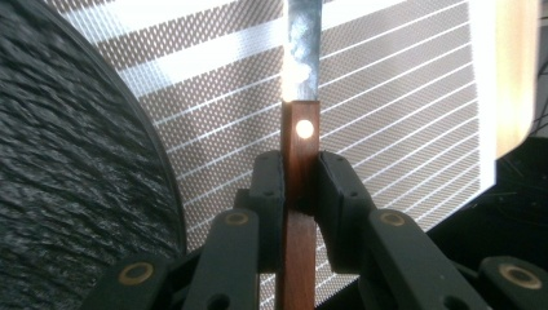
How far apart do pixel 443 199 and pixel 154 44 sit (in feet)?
0.682

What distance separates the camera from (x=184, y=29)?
110mm

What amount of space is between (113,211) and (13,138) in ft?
0.123

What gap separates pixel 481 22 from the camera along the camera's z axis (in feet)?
0.585

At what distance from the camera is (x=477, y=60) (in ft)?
0.605

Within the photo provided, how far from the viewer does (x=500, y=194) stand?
0.886 meters

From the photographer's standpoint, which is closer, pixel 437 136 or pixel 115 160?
pixel 115 160

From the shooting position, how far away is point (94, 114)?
0.090m

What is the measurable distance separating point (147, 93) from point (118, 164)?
31mm

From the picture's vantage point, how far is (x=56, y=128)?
0.295 ft

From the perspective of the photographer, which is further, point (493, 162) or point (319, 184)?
point (493, 162)

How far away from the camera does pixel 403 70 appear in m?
0.161

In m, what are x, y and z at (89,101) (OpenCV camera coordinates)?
(-0.058, -0.017, 0.088)

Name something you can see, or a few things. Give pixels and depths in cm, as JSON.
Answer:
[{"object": "brown wooden handle", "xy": [299, 142], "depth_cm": 8.7}]

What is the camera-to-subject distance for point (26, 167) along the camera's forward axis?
0.302ft

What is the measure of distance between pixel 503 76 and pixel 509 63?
0.037 feet

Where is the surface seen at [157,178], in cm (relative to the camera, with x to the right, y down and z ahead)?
(-4.1, 0.8, 9.9)
